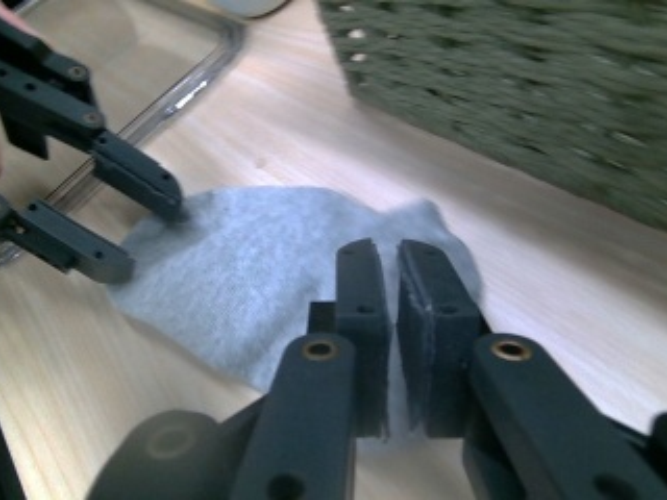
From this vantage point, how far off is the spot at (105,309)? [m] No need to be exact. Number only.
0.20

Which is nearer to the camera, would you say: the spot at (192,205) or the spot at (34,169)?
spot at (192,205)

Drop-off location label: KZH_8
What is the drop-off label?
KZH_8

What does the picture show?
Dark robotic grippers are over a light blue-grey cloth item on a pale wood-grain surface, near a green woven container and a clear one.

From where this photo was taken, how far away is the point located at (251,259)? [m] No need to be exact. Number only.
0.17

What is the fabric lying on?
A light wood-grain surface

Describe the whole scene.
Two dark robotic grippers are at a light wood-grain surface, with a light blue-grey piece of fabric between and beneath them. A green woven container stands at the upper right, and a clear, shallow container is at the upper left. Part of a pale rounded object shows at the top edge.

